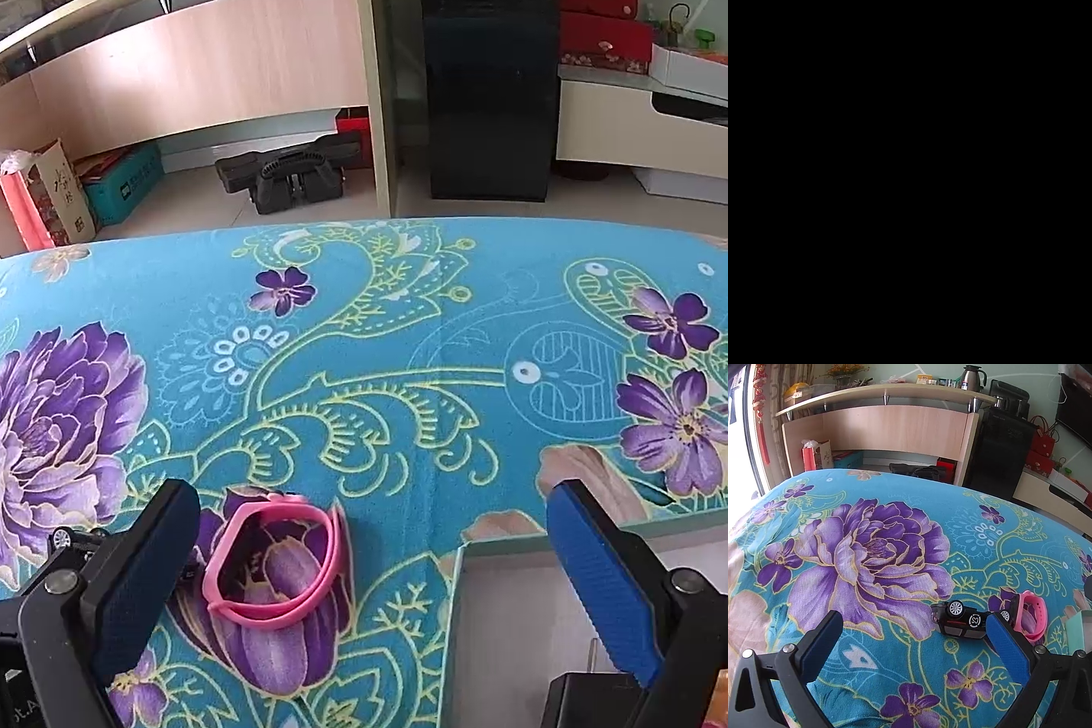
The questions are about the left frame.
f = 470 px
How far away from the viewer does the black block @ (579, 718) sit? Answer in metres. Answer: 0.105 metres
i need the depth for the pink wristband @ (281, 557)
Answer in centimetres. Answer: 18.9 centimetres
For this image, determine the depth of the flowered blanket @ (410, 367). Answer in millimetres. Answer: 243 millimetres
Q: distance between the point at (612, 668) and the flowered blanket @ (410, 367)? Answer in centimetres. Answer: 17.5 centimetres
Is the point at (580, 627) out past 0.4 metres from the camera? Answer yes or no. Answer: No
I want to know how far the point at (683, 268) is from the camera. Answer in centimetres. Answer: 26.6 centimetres
